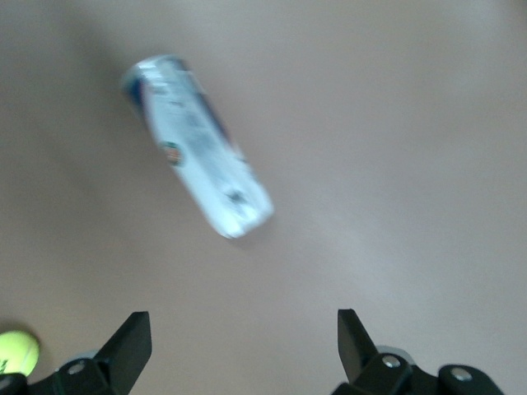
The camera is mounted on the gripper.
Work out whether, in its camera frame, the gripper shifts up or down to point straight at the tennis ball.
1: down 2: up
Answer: 1
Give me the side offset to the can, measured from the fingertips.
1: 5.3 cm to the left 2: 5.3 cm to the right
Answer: 1
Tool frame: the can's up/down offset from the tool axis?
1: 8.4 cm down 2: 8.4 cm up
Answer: 2
